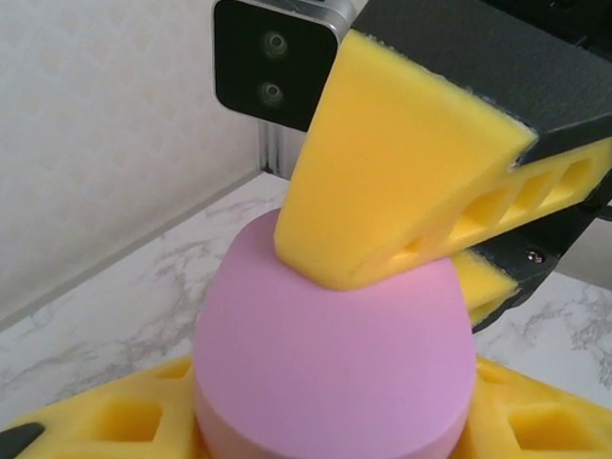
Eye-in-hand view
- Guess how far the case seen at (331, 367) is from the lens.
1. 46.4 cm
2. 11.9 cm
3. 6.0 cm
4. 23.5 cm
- 3
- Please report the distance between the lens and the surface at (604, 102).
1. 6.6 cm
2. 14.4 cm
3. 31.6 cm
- 1
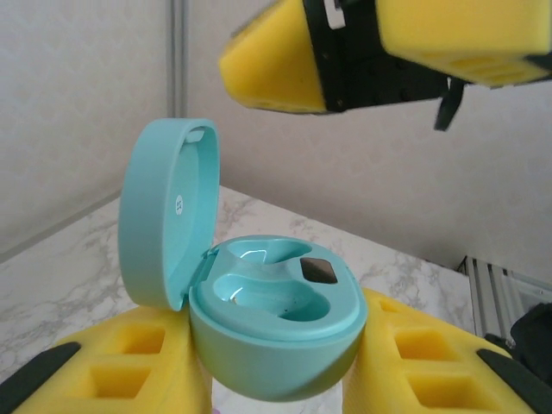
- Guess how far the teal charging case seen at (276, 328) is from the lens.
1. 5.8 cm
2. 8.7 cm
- 1
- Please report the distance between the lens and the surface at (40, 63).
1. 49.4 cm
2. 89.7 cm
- 1
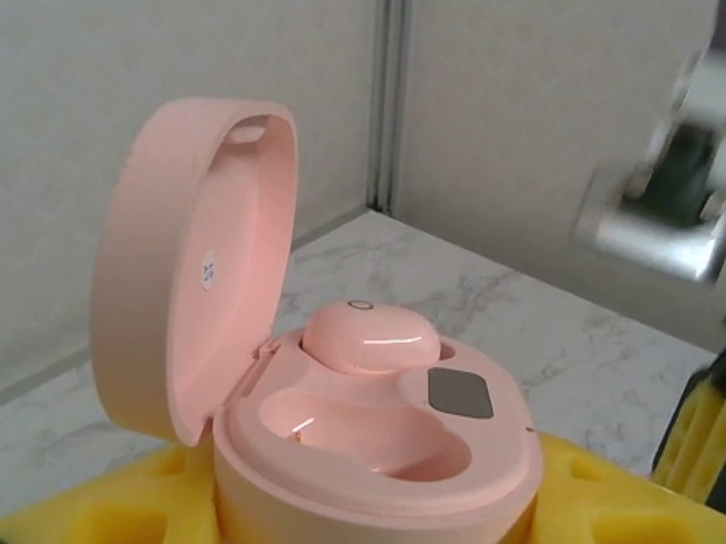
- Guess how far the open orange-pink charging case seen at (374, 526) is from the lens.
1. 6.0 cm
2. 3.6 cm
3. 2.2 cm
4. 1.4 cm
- 1
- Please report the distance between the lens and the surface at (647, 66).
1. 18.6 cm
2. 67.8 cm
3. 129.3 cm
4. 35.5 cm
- 2
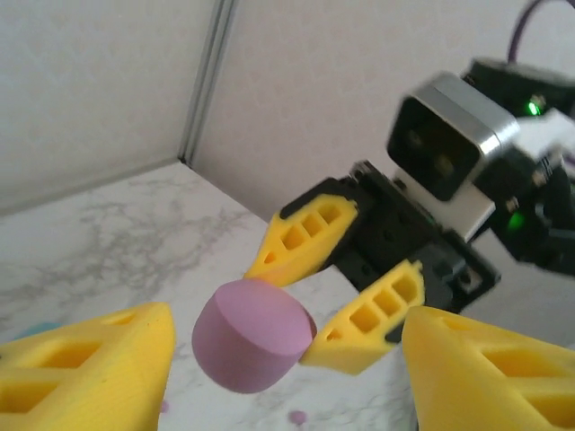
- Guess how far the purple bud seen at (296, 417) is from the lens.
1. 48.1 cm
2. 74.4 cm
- 1
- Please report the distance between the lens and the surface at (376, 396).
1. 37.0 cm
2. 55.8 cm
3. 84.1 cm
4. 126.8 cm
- 2
